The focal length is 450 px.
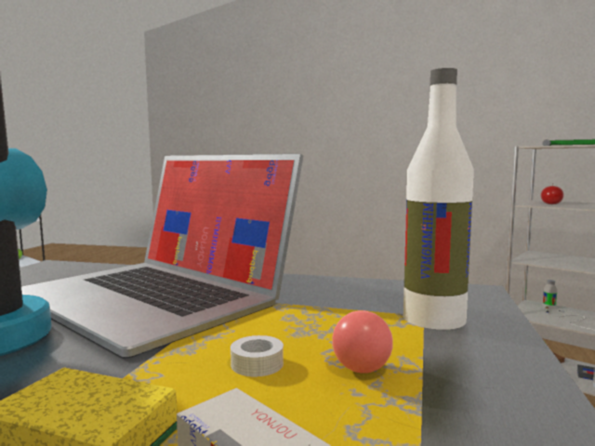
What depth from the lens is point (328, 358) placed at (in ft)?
1.483

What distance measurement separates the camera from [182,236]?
76.5cm

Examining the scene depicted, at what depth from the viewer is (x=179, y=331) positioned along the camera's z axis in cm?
49.8

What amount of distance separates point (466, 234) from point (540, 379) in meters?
0.173

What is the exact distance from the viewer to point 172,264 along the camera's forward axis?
77.1cm

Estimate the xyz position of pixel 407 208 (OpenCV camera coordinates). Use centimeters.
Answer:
(13.3, -1.7, 54.3)

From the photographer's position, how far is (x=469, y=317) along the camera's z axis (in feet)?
1.861

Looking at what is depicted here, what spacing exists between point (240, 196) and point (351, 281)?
23.0 centimetres

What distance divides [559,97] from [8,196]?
2777 millimetres

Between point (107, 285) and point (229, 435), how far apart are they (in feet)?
1.580

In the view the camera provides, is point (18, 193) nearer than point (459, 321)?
Yes

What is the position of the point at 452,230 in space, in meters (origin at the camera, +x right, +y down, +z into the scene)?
(0.176, 0.009, 0.510)

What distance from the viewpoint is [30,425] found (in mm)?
287

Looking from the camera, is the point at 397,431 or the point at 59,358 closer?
the point at 397,431

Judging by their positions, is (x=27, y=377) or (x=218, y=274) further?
(x=218, y=274)

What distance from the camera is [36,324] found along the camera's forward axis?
0.491 meters

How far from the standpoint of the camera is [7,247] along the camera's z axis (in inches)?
18.99
